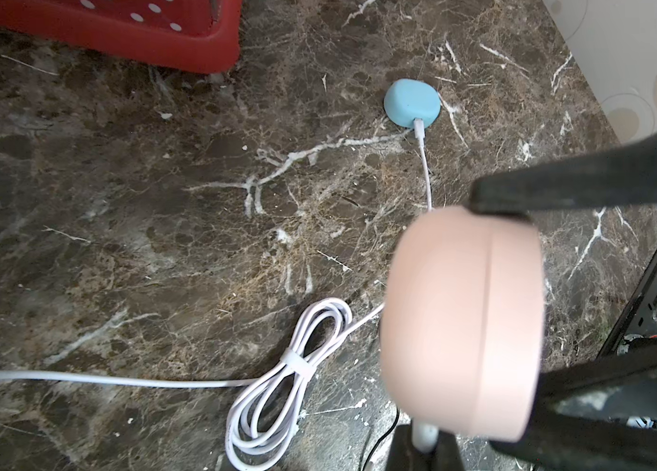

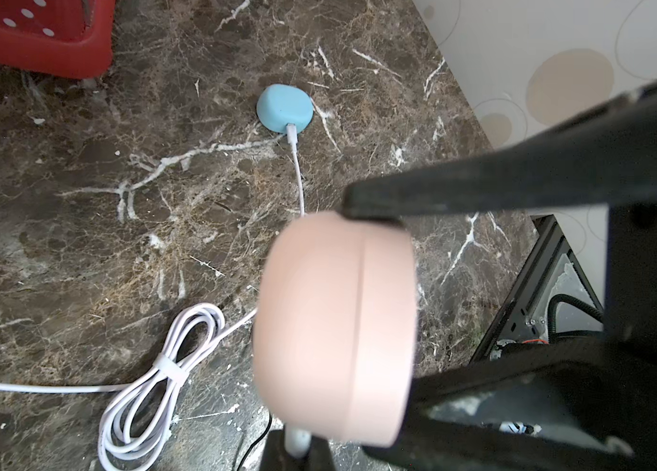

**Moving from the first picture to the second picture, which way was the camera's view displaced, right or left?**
right

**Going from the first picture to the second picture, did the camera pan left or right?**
right

